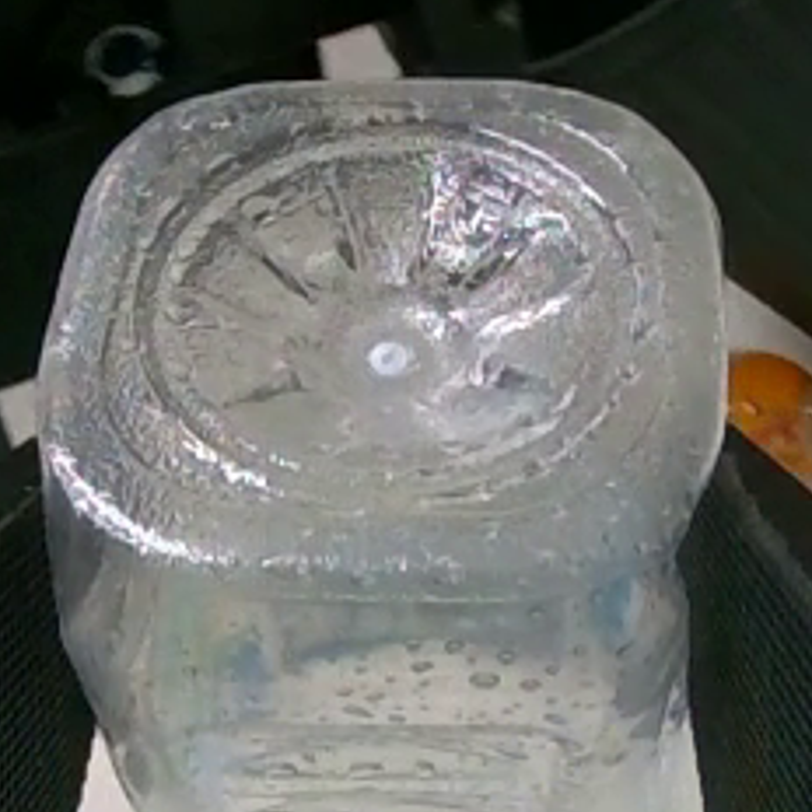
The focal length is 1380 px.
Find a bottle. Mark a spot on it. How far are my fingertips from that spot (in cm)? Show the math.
Where the fingertips would meet: pixel (404, 422), depth ≈ 14.9 cm
Bottle: pixel (386, 351), depth ≈ 13.0 cm
Ahead = object depth - fingertip depth = 13.0 - 14.9 = -1.9 cm
Right of the fingertips ≈ -0.1 cm
Down from the fingertips ≈ -0.9 cm
Distance = √(ahead² + right² + down²) = √((-1.9)² + (-0.1)² + (-0.9)²) = 2.1 cm
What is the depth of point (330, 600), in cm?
11.6
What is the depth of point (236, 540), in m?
0.11
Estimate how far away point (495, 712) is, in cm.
12.8
